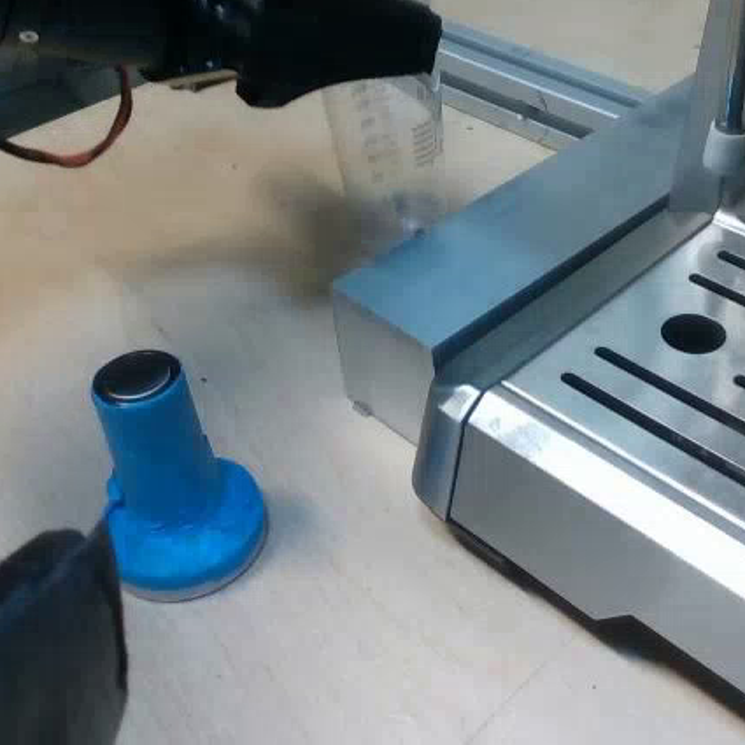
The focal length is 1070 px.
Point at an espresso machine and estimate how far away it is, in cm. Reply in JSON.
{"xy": [717, 311], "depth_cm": 32.5}
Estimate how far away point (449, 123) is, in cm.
54.5
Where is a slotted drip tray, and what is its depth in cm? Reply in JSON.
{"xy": [744, 376], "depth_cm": 30.3}
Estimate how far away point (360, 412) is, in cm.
38.1
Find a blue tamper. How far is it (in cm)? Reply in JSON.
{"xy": [188, 521], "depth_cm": 32.0}
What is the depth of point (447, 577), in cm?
32.3
